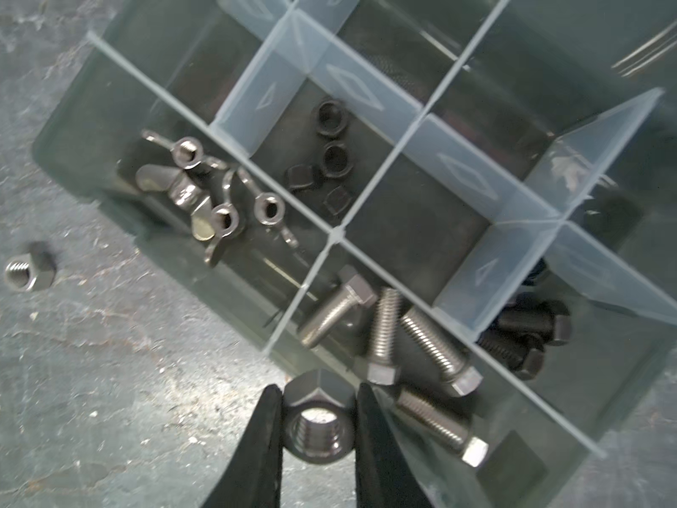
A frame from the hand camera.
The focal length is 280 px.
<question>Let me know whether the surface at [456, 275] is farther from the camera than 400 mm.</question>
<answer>no</answer>
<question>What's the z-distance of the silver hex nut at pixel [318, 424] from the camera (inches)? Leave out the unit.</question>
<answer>3.7</answer>
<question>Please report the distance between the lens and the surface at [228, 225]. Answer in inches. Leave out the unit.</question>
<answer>6.7</answer>
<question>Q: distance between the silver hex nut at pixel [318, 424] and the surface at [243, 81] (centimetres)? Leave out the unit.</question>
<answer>13.2</answer>
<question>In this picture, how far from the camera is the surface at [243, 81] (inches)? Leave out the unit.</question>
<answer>4.8</answer>
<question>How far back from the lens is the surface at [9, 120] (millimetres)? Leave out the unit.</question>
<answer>178</answer>
